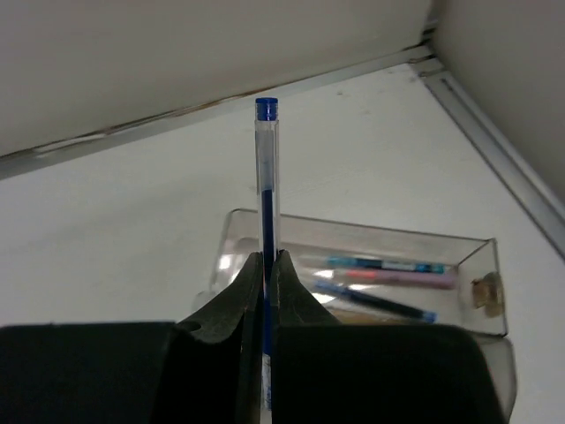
Operator: Distance of pixel column 380, row 136 from the lens? Answer in a sentence.
Robot: The image puts pixel column 380, row 136 at a depth of 41.7 centimeters.
Operator: For this photo, is pixel column 508, row 237 or pixel column 214, row 121 closer to the camera? Answer in a sentence.
Robot: Of the two, pixel column 508, row 237 and pixel column 214, row 121, the one nearest the camera is pixel column 508, row 237.
Operator: What's the depth of pixel column 323, row 50 in this frame? Answer in a sentence.
Robot: Looking through the camera, pixel column 323, row 50 is about 46.3 centimeters away.
Operator: Report the depth value at pixel column 391, row 221. Answer in a sentence.
Robot: In camera coordinates, pixel column 391, row 221 has a depth of 36.5 centimeters.
Operator: Does pixel column 175, row 292 sit beyond the 50 centimeters mark from the camera?
Robot: No
